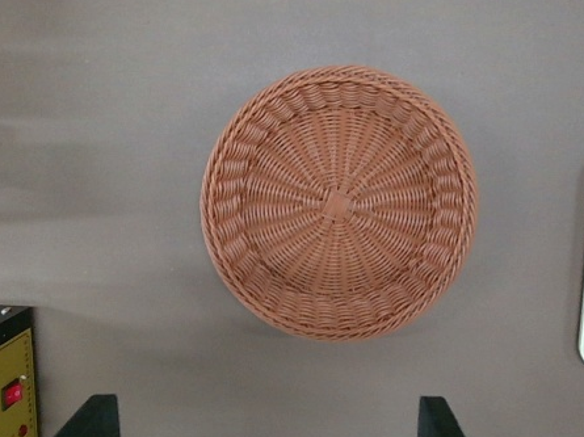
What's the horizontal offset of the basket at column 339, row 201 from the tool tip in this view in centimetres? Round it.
5 cm right
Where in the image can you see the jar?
No jar visible
